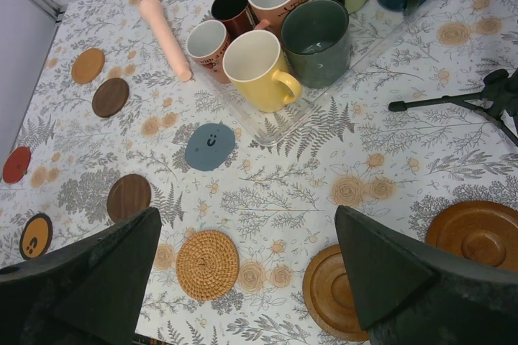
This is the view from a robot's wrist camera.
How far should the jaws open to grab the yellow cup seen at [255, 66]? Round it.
7 cm

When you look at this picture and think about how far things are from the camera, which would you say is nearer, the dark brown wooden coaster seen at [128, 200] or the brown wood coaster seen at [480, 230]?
the brown wood coaster

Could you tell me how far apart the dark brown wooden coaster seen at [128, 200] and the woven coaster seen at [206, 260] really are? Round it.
19 cm

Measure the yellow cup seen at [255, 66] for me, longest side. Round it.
12 cm

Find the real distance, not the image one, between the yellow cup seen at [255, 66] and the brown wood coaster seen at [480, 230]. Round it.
34 cm

